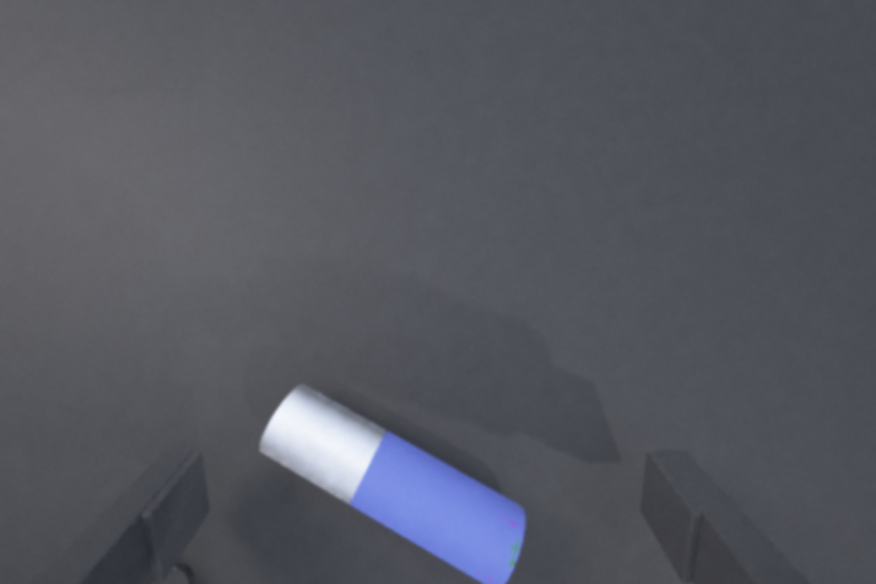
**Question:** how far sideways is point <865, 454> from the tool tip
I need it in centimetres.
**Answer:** Probably 12.3 centimetres right.

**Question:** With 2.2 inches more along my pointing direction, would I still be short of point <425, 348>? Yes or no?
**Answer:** No.

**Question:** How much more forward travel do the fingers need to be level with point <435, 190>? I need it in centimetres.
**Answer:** I'd say 5.0 centimetres.

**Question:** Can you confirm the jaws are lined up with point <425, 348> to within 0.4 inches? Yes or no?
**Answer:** No.

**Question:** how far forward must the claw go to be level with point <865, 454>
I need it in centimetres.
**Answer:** Point <865, 454> is 1.5 centimetres ahead.

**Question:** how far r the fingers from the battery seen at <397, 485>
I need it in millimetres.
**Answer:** I'd put it at 8 millimetres.

